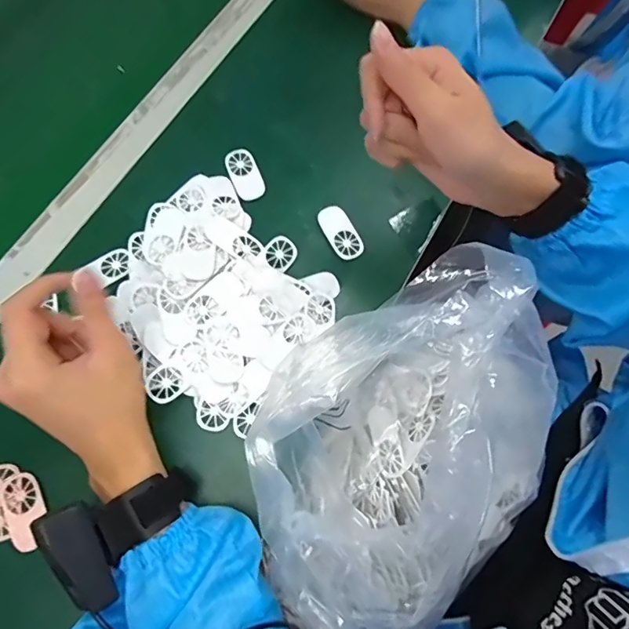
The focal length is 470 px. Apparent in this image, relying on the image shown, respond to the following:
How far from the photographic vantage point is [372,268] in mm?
455

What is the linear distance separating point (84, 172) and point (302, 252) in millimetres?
236

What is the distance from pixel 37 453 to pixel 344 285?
0.299 meters

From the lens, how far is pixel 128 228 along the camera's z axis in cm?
46.2

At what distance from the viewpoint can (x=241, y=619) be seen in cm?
31.7

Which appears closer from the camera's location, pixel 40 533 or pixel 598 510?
pixel 40 533

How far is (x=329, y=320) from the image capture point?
0.428 metres

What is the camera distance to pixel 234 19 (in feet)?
1.831

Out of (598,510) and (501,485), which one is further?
(501,485)

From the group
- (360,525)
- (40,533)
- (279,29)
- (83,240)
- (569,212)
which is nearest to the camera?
(40,533)

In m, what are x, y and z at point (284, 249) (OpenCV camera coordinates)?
(-0.029, -0.061, 0.446)

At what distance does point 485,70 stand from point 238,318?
331mm

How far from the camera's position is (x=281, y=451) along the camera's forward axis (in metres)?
0.302

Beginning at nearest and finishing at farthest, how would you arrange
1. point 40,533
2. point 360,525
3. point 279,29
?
point 40,533 → point 360,525 → point 279,29

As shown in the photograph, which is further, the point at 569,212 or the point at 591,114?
the point at 591,114

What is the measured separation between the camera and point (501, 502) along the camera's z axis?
1.289ft

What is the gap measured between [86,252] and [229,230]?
14.2 centimetres

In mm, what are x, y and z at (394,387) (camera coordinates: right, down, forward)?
(69, 63, 407)

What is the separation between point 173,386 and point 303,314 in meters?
0.127

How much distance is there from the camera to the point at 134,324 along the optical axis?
413 millimetres

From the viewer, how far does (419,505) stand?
39.1 cm

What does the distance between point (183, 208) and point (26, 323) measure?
0.654 feet

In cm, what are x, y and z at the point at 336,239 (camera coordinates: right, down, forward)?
(2.1, -7.3, 45.9)
